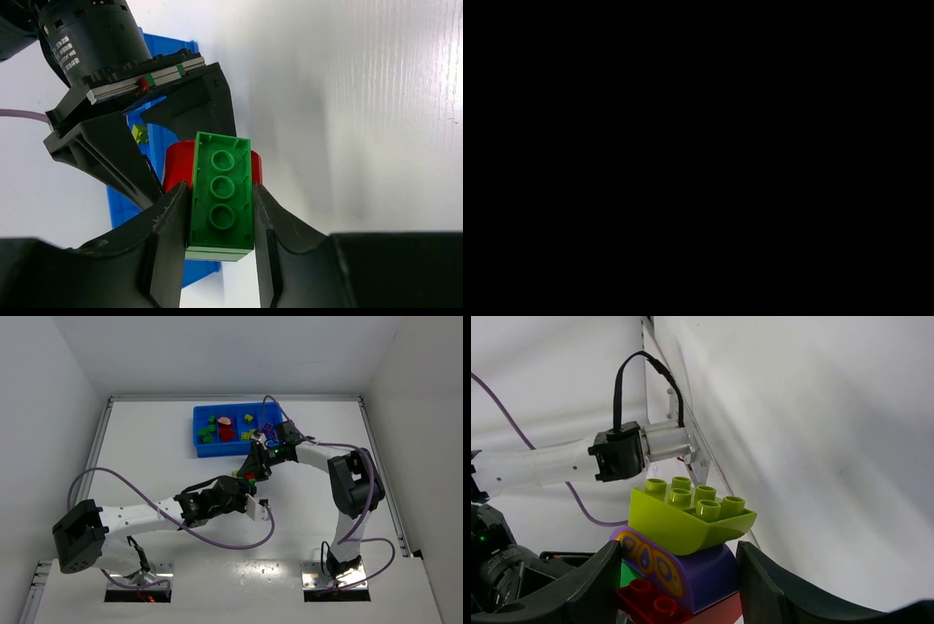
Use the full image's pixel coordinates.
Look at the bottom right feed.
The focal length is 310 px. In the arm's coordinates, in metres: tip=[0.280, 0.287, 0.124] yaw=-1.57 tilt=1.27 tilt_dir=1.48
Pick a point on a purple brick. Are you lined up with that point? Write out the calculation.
Purple brick: at (686, 572)
Spot straight below the gripper: (900, 488)
Offset right in the picture ≈ 0.026 m (measured in the arm's xy plane; from this camera angle, the point appears left of the landing spot)
Offset up in the picture ≈ 0.019 m (measured in the arm's xy plane; from this camera angle, the point appears below the landing spot)
Picture right, in the arm's axes = (cos(yaw), sin(yaw)) = (cos(-1.57), sin(-1.57)) = (0.001, -1.000)
Picture up, in the arm's axes = (-sin(yaw), cos(yaw)) = (1.000, 0.001)
Move = offset right × picture right + offset up × picture up = 0.026 × (0.001, -1.000) + 0.019 × (1.000, 0.001) = (0.019, -0.026) m
Target = tip + move = (0.280, 0.287) + (0.019, -0.026) = (0.299, 0.261) m
Length of the move = √(0.019² + (-0.026)²) = 0.032 m
Lined up (within 0.02 m)? 0.032 ≥ 0.02, so no
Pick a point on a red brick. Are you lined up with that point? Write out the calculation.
Red brick: at (681, 616)
Spot straight below the gripper: (900, 488)
Offset right in the picture ≈ 0.036 m (measured in the arm's xy plane; from this camera angle, the point appears left of the landing spot)
Offset up in the picture ≈ 0.005 m (measured in the arm's xy plane; from this camera angle, the point appears below the landing spot)
Picture right, in the arm's axes = (cos(yaw), sin(yaw)) = (cos(-1.57), sin(-1.57)) = (0.001, -1.000)
Picture up, in the arm's axes = (-sin(yaw), cos(yaw)) = (1.000, 0.001)
Move = offset right × picture right + offset up × picture up = 0.036 × (0.001, -1.000) + 0.005 × (1.000, 0.001) = (0.005, -0.036) m
Target = tip + move = (0.280, 0.287) + (0.005, -0.036) = (0.285, 0.251) m
Length of the move = √(0.005² + (-0.036)²) = 0.036 m
Lined up (within 0.02 m)? 0.036 ≥ 0.02, so no
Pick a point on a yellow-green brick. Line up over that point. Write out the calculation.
Yellow-green brick: at (692, 516)
Spot straight below the gripper: (900, 488)
Offset right in the picture ≈ 0.010 m (measured in the arm's xy plane; from this camera angle, the point appears left of the landing spot)
Offset up in the picture ≈ 0.031 m (measured in the arm's xy plane; from this camera angle, the point appears below the landing spot)
Picture right, in the arm's axes = (cos(yaw), sin(yaw)) = (cos(-1.57), sin(-1.57)) = (0.001, -1.000)
Picture up, in the arm's axes = (-sin(yaw), cos(yaw)) = (1.000, 0.001)
Move = offset right × picture right + offset up × picture up = 0.010 × (0.001, -1.000) + 0.031 × (1.000, 0.001) = (0.031, -0.010) m
Target = tip + move = (0.280, 0.287) + (0.031, -0.010) = (0.311, 0.277) m
Length of the move = √(0.031² + (-0.010)²) = 0.033 m
Lined up before the move (within 0.02 m)? 0.033 ≥ 0.02, so no
